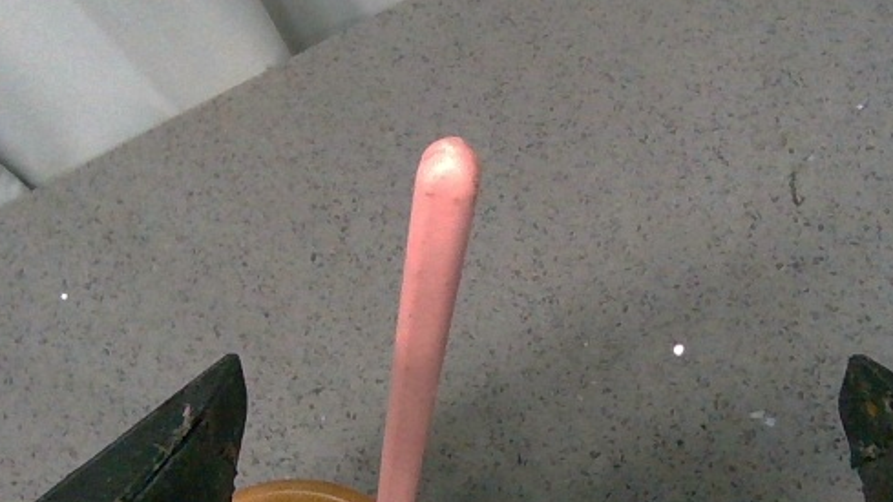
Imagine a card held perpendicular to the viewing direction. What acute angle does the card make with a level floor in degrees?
32
